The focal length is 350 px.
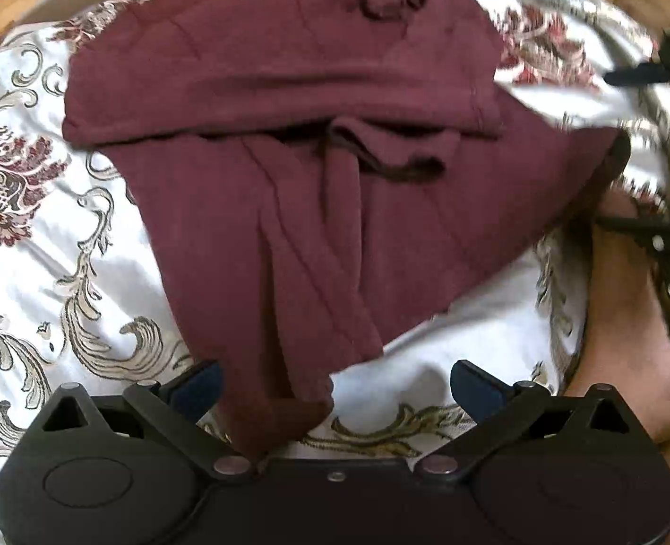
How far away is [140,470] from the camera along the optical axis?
0.169ft

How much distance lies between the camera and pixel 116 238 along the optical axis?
0.223 metres

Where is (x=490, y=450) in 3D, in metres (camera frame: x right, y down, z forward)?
(0.032, 0.037, 0.062)

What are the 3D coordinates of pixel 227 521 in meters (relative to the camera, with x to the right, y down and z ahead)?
(-0.017, 0.039, 0.044)

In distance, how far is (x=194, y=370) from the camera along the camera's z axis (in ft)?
0.384

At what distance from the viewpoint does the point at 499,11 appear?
0.309m

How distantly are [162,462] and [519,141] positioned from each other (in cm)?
26.6

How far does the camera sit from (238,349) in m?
0.172

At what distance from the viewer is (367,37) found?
0.301 m

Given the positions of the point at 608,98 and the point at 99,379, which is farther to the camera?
the point at 608,98

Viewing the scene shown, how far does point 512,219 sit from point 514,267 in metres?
0.030

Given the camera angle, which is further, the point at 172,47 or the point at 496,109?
the point at 172,47

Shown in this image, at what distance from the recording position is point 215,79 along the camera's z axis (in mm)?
250

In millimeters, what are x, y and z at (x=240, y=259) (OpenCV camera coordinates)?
(-53, -7, 195)

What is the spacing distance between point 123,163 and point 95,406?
232 millimetres

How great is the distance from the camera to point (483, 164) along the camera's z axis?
21.6 cm

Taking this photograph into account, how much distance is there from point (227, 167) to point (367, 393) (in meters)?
0.170

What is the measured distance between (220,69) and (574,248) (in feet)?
1.052

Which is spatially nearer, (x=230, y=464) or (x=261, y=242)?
(x=230, y=464)

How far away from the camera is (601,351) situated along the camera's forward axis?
16.6 cm

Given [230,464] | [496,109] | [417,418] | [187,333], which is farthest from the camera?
[496,109]

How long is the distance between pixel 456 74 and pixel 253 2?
0.230m

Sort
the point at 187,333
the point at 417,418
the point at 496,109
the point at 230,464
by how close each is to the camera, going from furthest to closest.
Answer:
the point at 496,109 > the point at 187,333 > the point at 417,418 > the point at 230,464
